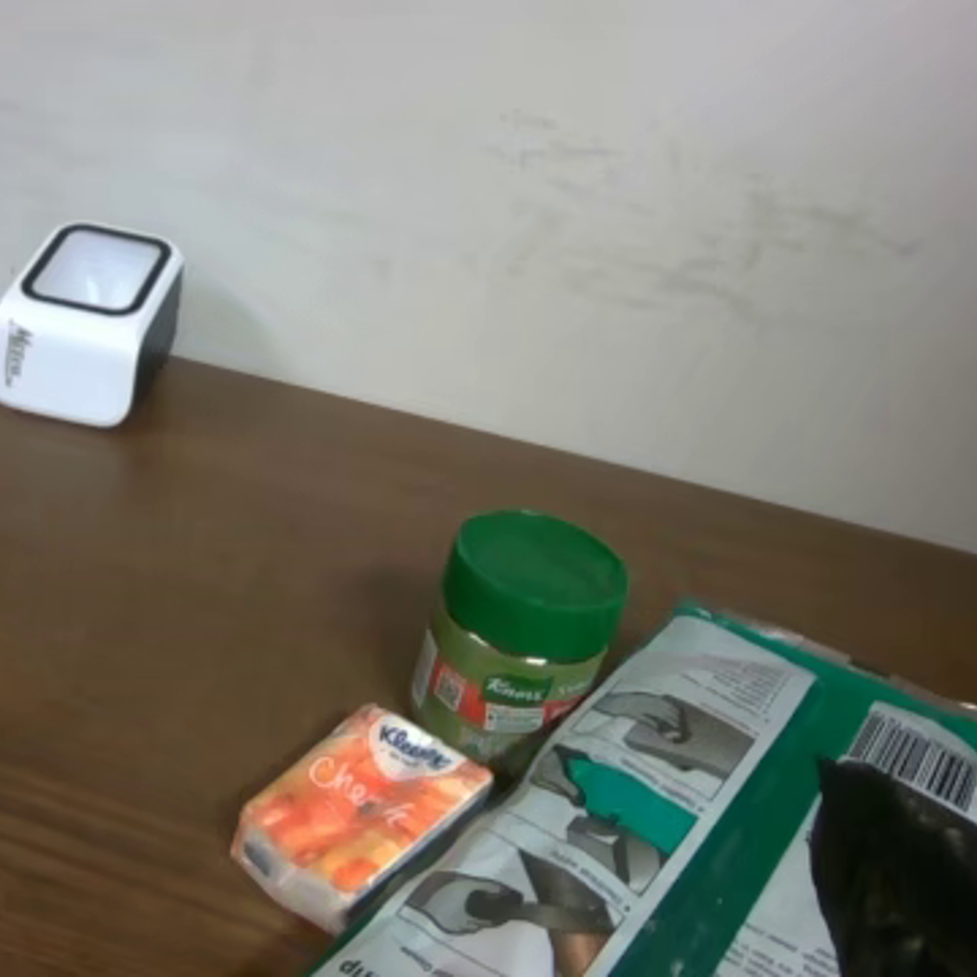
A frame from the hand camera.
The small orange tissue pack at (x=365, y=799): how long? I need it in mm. 78 millimeters
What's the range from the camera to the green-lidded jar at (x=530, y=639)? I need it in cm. 30.4 centimeters
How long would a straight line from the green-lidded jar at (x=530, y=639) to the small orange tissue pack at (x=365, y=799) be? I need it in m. 0.077 meters
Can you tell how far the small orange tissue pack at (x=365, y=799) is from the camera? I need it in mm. 287 millimeters
